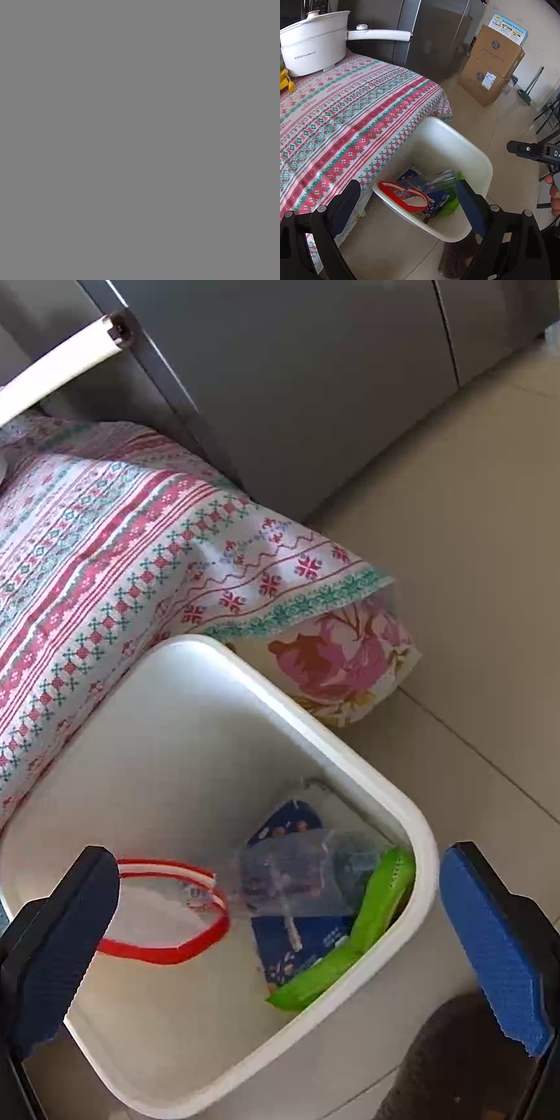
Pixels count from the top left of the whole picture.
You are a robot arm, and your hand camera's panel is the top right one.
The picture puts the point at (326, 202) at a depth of 12 cm.
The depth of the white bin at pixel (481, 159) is 31 cm.
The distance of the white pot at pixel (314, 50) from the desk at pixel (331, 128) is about 24 cm.
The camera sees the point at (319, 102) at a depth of 21 cm.
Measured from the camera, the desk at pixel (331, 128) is 18 cm away.
